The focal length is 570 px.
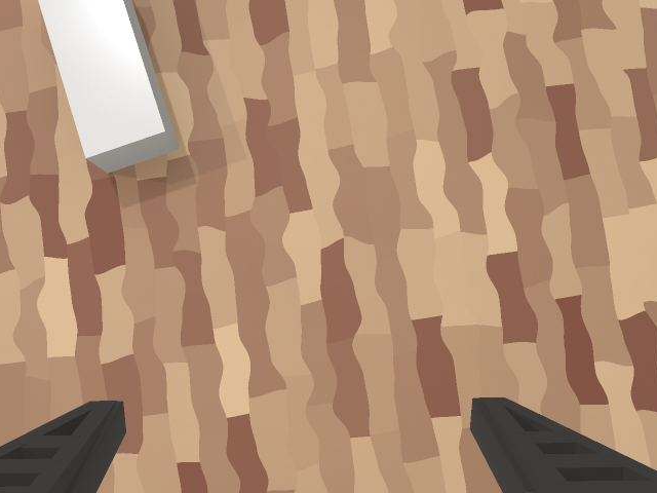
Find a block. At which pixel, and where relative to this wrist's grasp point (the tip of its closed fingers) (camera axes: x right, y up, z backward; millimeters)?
(109,81), offset (-76, 92, -102)

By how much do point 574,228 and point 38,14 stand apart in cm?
23.5

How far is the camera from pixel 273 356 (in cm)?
21.8

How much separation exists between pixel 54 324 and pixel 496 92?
197 mm

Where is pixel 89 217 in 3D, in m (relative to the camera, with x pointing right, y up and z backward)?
(-0.095, 0.012, -0.223)

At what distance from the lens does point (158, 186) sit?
0.739 feet

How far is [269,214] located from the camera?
0.225 metres

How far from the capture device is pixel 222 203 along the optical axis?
0.225m

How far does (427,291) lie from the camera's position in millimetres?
222

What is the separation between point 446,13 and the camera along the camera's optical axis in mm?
236

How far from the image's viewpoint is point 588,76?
23.4 centimetres

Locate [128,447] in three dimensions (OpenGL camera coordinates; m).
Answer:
(-0.076, -0.076, -0.213)

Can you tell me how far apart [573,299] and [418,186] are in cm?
7.3

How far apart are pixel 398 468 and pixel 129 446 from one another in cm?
10.2

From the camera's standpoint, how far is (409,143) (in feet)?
0.751
